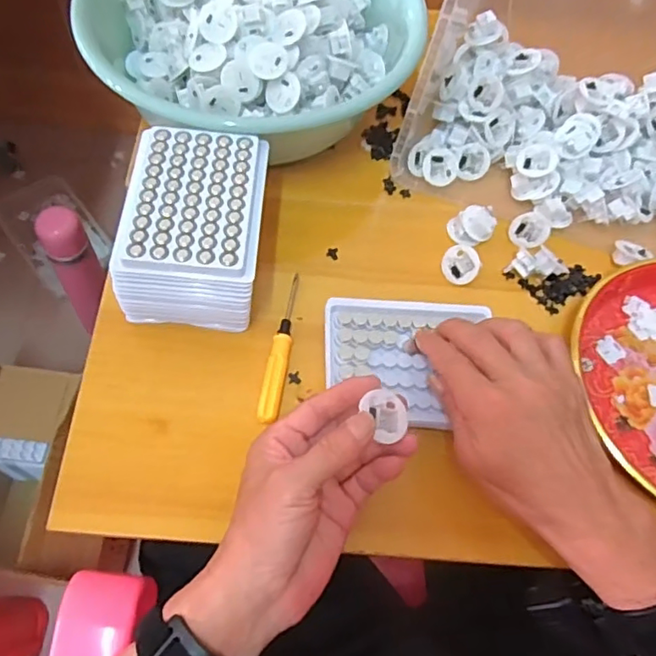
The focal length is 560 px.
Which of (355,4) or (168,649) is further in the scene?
(355,4)

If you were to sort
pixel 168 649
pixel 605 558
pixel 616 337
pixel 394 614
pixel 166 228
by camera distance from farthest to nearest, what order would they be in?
pixel 616 337, pixel 394 614, pixel 166 228, pixel 605 558, pixel 168 649

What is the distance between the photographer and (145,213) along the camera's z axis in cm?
37.1

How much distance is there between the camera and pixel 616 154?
0.527 m

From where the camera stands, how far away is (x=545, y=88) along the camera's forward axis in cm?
52.2

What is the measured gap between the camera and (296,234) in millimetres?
486

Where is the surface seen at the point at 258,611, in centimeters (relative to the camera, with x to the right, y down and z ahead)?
(-3.9, 15.5, 30.3)

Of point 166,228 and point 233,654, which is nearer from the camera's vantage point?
point 233,654

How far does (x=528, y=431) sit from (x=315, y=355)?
6.49 inches

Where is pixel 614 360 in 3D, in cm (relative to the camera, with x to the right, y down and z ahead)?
(22.7, 2.6, 46.9)

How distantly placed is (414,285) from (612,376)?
0.170m

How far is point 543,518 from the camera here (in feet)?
1.138

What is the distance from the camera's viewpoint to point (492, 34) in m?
0.511

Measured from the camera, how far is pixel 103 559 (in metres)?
0.648

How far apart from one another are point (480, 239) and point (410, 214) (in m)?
0.065

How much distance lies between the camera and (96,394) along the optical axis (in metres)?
0.403

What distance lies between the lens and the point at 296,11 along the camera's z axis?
0.459 m

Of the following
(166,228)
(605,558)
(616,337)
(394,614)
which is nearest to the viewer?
(605,558)

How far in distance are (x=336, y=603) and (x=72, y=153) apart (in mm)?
962

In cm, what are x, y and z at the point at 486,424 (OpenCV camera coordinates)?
(9.8, 6.1, 36.0)

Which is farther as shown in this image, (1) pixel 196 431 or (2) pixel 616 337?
(2) pixel 616 337

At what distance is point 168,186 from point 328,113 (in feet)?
0.533

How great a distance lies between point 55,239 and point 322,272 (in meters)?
0.412
